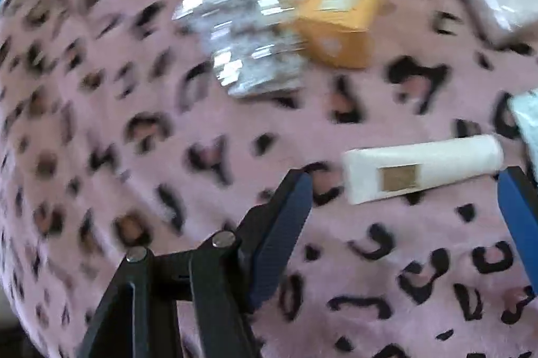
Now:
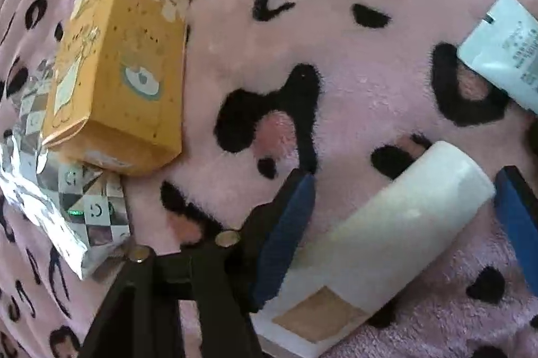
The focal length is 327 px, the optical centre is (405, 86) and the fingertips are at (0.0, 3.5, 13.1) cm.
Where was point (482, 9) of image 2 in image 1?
[531, 87]
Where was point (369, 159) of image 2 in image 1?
[450, 121]
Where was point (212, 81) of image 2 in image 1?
[395, 44]
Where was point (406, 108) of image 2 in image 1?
[477, 110]
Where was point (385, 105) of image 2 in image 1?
[469, 103]
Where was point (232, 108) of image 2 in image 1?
[400, 62]
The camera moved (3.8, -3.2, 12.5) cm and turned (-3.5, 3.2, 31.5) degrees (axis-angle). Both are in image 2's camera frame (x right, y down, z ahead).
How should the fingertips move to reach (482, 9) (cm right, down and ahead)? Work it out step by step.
Same point in image 1: (531, 87)
Lens distortion: small
Corrected for the turn = (531, 87) rotated by (3.5, -3.2, -31.5) degrees = (489, 8)
Disparity in x = 489 - 482 = 7 px, too small to triangulate
Depth ≈ 13.1 cm
Right of the camera ≈ 3.2 cm
Down from the camera ≈ -3.2 cm
From the fingertips = (right, down, depth) - fingertips = (3.2, -3.2, 13.1) - (0.0, 3.5, 13.1) = (3.2, -6.7, 0.0) cm
If I closed now, would that point be between the fingertips? no
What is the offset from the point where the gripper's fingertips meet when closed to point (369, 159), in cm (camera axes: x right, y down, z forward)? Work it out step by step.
Same point in image 1: (450, 121)
Lens distortion: small
Corrected for the turn = (450, 121) rotated by (3.5, -3.2, -31.5) degrees = (439, 78)
Disparity in y = 78 - 159 = -81 px
Pixels from centre = 78 - 86 = -8 px
Depth = (focal length × move down - pixels from centre × move ahead) / disparity = (327 × (-3.2) - (-8) × 12.5) / (-81) = (-1046.4 - (-100)) / (-81) = -946.4 / (-81) = 11.7 cm
Right of the camera = (x - centre x) × depth / focal length = (369 - 405) × 11.7 / 327 = -1.3 cm
Down from the camera = (y - centre y) × depth / focal length = (159 - 86) × 11.7 / 327 = 2.6 cm
From the fingertips = (right, down, depth) - fingertips = (-1.3, 2.6, 11.7) - (0.0, 3.5, 13.1) = (-1.3, -0.9, -1.4) cm
If I closed now, would that point be between the fingertips? maybe
